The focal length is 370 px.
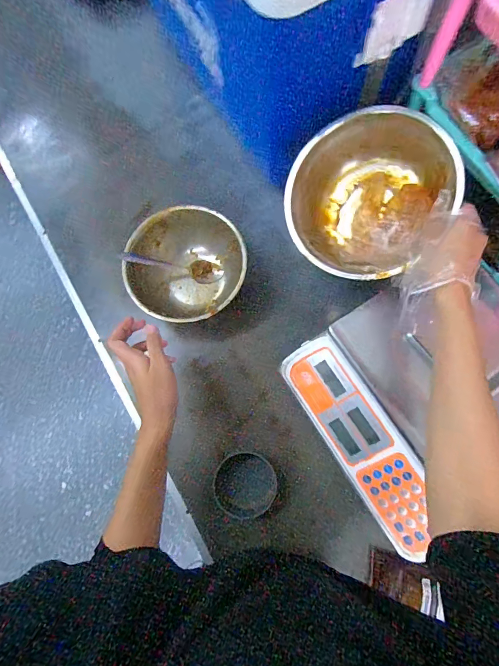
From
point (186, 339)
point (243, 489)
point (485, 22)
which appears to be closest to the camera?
point (485, 22)

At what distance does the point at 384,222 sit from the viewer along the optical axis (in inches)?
20.08

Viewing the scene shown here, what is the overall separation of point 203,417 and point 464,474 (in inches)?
14.38

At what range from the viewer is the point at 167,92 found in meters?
0.697

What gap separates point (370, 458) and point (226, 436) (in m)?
0.213

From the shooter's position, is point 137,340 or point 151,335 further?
point 137,340

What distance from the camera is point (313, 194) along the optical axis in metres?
0.516

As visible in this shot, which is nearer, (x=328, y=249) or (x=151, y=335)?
(x=151, y=335)

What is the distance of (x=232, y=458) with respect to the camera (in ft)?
1.844

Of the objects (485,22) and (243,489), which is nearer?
(485,22)

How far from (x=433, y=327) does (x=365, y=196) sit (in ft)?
0.723

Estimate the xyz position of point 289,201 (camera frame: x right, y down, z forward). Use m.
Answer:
(0.054, -0.179, 0.506)

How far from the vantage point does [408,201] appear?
19.73 inches

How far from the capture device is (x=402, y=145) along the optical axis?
51.8 cm

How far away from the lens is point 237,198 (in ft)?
2.255

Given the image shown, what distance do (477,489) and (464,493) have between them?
12mm

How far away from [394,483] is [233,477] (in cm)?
22.6

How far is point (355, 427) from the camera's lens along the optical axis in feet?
1.689

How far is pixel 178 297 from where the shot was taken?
64.1 cm

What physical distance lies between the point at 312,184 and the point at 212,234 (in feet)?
0.645

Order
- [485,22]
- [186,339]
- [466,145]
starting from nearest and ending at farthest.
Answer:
[485,22]
[466,145]
[186,339]

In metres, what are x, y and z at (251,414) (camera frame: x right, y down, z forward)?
(0.003, 0.129, 0.587)

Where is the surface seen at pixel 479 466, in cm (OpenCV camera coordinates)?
(20.8, 12.1, 33.6)
